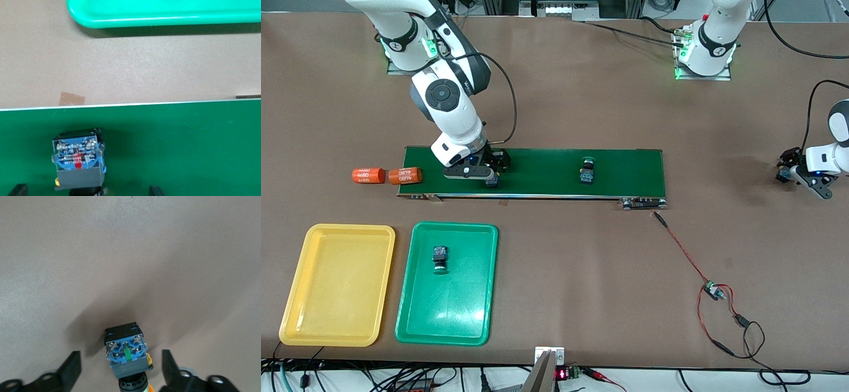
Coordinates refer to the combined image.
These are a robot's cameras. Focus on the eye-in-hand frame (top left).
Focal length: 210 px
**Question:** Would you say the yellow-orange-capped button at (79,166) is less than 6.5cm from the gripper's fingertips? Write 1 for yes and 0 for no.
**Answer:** 1

